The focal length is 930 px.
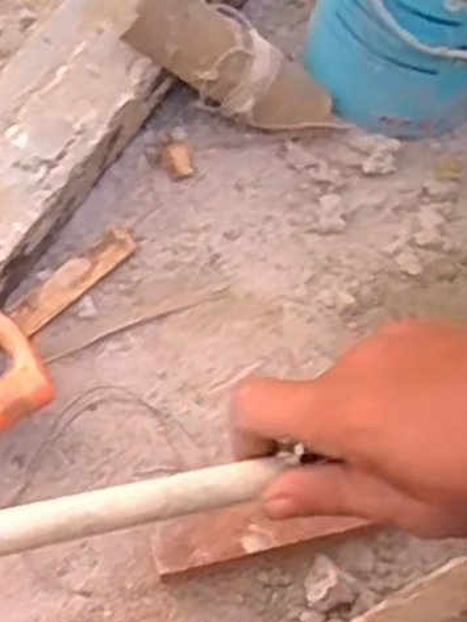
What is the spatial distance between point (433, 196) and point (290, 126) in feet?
0.436

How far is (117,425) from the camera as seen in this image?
676 mm

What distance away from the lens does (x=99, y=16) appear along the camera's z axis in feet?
2.503

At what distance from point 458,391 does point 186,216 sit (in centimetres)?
46.6

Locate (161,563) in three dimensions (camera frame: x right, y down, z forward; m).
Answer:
(-0.048, 0.168, 0.608)

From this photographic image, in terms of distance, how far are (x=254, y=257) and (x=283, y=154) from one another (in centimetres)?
10.3

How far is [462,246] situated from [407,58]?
15.5cm

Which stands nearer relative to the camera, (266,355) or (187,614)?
(187,614)

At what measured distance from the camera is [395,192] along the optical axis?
79.6 centimetres

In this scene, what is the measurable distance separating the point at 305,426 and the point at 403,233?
18.46 inches

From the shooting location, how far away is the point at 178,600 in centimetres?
62.5

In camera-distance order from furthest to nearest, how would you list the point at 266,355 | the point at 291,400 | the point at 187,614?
the point at 266,355, the point at 187,614, the point at 291,400

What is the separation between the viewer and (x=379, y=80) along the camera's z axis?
77.2 centimetres

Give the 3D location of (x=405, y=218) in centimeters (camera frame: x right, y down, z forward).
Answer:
(14.0, -7.5, 78.7)

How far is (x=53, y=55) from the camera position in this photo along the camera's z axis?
74.4cm

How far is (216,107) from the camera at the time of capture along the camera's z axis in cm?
77.0

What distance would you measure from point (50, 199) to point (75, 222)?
0.074 metres

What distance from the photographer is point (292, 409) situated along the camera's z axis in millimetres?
333

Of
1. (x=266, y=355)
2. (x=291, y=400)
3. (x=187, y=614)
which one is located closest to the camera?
(x=291, y=400)

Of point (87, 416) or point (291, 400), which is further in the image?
point (87, 416)

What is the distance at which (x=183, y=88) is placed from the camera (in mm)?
784

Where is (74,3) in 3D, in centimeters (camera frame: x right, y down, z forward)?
(-13.3, -25.5, 77.7)
